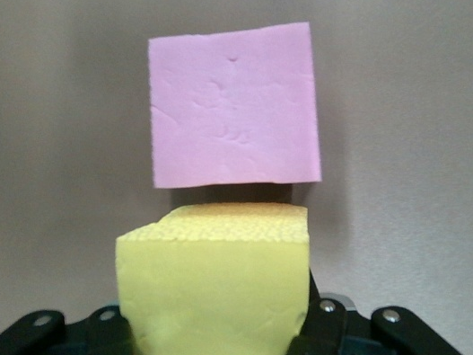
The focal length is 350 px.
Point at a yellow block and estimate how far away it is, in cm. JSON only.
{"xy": [214, 285], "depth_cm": 9.7}
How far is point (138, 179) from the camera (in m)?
0.20
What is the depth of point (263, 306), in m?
0.10
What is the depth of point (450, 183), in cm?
17.3
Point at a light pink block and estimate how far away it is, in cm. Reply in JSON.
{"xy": [234, 105], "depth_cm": 13.2}
